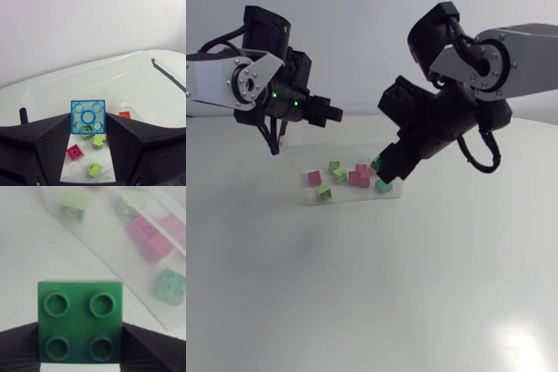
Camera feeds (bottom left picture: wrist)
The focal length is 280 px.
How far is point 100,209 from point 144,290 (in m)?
0.099

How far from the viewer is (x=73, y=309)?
99mm

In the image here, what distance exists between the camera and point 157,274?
232 millimetres

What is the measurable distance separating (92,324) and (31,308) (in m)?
0.204

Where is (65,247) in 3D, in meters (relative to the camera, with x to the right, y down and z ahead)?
(-0.032, -0.038, 0.323)

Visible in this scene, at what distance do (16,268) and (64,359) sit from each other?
0.736ft

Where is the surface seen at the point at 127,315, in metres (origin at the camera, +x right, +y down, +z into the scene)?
(0.038, 0.041, 0.304)

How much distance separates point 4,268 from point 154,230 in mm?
186

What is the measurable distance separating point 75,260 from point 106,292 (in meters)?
0.224

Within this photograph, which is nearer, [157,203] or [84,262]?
[157,203]

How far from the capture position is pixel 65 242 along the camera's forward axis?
326 millimetres

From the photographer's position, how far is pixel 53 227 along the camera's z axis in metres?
0.330

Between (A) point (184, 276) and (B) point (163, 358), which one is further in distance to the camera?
(A) point (184, 276)

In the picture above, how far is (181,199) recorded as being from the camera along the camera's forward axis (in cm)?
34.1

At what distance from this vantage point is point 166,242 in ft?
0.614

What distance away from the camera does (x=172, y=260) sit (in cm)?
19.7

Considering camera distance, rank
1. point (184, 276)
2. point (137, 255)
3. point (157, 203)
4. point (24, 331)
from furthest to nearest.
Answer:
point (137, 255)
point (184, 276)
point (157, 203)
point (24, 331)

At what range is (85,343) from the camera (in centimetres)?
9.9

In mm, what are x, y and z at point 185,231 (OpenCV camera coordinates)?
(51, -25, 143)

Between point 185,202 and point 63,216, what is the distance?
6.38 inches

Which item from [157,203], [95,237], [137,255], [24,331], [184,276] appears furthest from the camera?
[95,237]

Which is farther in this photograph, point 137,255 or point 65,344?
point 137,255

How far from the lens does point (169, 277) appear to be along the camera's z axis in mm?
218
